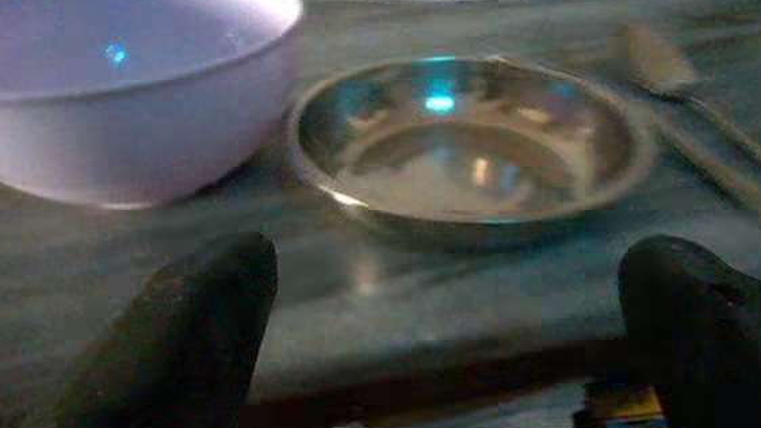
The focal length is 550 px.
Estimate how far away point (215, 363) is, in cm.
7.4
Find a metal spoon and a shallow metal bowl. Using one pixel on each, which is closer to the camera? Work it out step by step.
Metal spoon: at (662, 69), depth ≈ 31.6 cm
Shallow metal bowl: at (455, 151), depth ≈ 25.0 cm
Comparison: 25.0 < 31.6
Closer to the camera: shallow metal bowl
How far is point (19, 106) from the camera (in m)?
0.155
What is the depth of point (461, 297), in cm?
18.5
